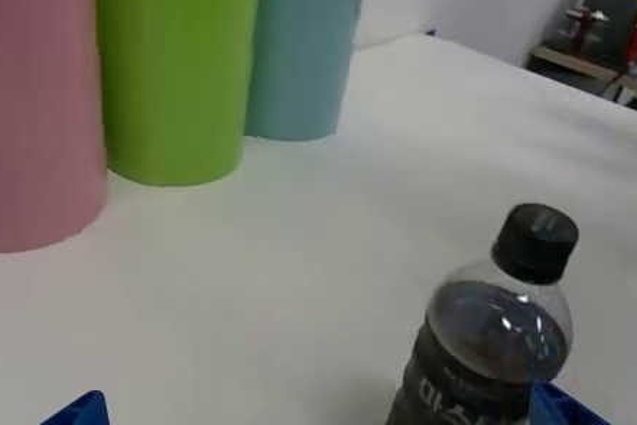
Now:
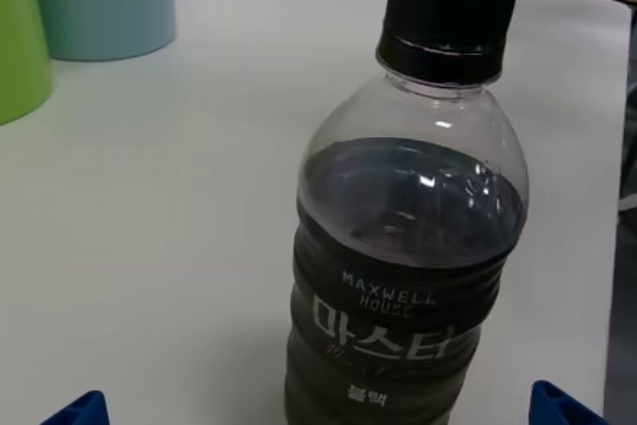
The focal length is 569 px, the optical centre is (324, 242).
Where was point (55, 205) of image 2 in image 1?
[237, 255]
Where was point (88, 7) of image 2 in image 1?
[280, 100]
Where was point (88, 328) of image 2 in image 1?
[253, 353]
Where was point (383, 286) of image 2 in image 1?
[467, 382]
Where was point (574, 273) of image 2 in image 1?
[623, 399]
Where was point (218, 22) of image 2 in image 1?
[373, 117]
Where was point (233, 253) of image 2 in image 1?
[358, 321]
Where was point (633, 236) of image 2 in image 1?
out of view
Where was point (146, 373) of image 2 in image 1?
[289, 395]
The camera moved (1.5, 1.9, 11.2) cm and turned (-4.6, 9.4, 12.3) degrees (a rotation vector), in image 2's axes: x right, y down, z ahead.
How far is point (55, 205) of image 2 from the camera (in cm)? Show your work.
In image 1: (237, 255)
Lens distortion: small
Without the rotation = (237, 255) rotated by (4.6, -9.4, -12.3) degrees = (139, 238)
Disparity in x = 139 − 55 = 84 px
Pixels from centre = 139 − 324 = -185 px
Depth = (focal length × move right − pixels from centre × move ahead) / disparity = (569 × 1.5 − (-185) × 11.2) / 84 = (853.5 − (-2072)) / 84 = 2925.5 / 84 = 34.8 cm
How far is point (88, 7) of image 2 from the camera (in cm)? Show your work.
In image 1: (280, 100)
Lens distortion: small
Without the rotation = (280, 100) rotated by (4.6, -9.4, -12.3) degrees = (146, 69)
Disparity in y = 69 − 7 = 62 px
Pixels from centre = 69 − 242 = -173 px
Depth = (focal length × move down − pixels from centre × move ahead) / disparity = (569 × 1.9 − (-173) × 11.2) / 62 = (1081.1 − (-1937.6)) / 62 = 3018.7 / 62 = 48.7 cm
